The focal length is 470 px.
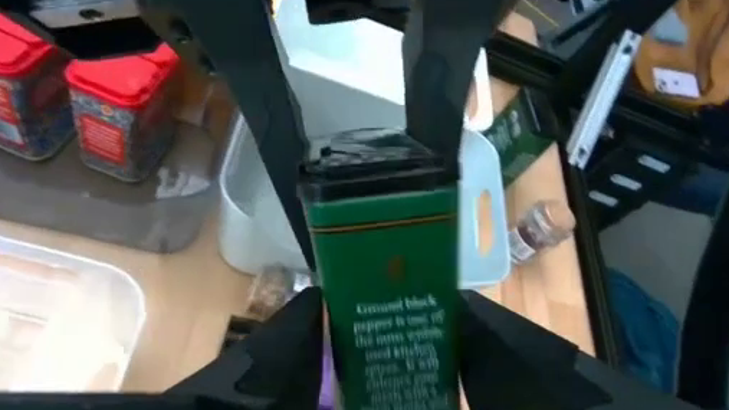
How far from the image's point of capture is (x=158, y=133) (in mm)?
321

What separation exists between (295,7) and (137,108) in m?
0.242

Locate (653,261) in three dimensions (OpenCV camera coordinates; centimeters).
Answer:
(98.7, 19.4, 164.2)

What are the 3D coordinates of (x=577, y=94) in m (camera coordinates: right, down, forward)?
(0.263, -0.137, 0.603)

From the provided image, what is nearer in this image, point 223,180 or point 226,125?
point 223,180

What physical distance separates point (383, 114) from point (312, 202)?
284 millimetres

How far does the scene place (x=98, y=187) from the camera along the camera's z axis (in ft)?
1.029

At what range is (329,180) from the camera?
0.294 feet

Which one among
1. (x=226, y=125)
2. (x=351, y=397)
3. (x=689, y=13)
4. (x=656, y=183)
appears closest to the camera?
(x=351, y=397)

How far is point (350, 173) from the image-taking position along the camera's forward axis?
3.57 inches

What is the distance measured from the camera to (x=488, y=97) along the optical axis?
419 millimetres

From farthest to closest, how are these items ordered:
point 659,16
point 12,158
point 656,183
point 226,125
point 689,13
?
point 689,13 > point 656,183 > point 659,16 > point 226,125 > point 12,158

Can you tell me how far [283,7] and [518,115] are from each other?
9.64 inches

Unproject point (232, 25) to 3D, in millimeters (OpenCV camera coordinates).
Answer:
(-31, -42, 108)

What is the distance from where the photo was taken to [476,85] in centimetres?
42.4

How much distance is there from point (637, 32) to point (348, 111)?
373 mm

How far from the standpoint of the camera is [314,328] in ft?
0.276

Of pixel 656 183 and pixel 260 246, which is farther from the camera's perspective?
pixel 656 183

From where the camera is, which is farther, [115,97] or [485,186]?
[485,186]

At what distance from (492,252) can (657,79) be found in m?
1.189

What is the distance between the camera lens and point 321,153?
0.104 meters

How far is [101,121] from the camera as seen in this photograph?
276 millimetres

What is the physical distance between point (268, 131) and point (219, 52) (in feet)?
0.071
